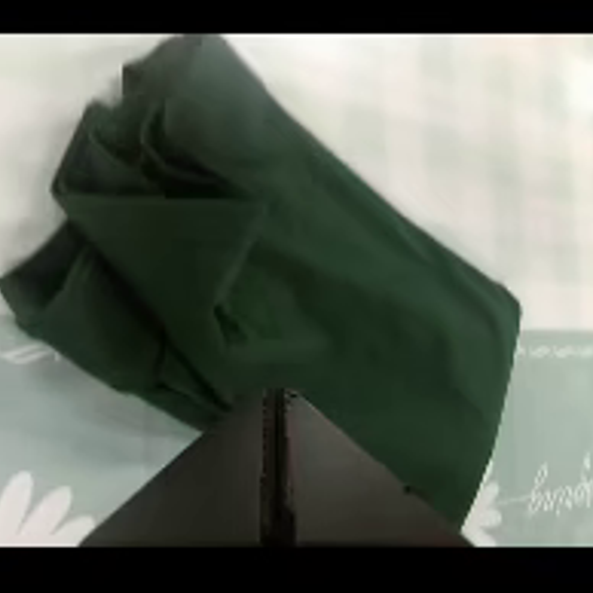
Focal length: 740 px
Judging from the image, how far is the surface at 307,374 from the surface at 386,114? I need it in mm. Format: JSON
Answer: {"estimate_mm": 207}
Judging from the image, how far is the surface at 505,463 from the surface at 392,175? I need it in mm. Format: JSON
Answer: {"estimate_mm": 232}
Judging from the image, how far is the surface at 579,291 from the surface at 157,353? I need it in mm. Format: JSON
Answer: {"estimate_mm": 409}
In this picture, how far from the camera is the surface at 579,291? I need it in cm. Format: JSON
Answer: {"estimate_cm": 64}
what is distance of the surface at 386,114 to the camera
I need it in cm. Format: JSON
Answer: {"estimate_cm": 52}
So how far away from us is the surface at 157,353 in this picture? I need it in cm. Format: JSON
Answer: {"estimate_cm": 39}
